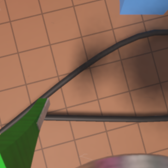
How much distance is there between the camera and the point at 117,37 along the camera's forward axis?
6.07 inches

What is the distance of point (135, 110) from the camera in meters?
0.152

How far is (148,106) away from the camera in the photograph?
151 millimetres

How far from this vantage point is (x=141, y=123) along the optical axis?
15.1 centimetres

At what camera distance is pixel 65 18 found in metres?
0.157

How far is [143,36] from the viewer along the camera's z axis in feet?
0.488

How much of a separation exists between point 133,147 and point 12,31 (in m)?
0.133

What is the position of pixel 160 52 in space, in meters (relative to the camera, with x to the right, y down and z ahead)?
(0.062, -0.026, 0.152)

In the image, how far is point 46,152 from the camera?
15.5cm

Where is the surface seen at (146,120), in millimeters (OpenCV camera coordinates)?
(48, 28, 146)

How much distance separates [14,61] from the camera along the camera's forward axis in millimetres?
158

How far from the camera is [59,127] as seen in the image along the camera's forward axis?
0.508 ft

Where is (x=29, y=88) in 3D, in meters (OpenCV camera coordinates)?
(-0.043, 0.004, 0.157)
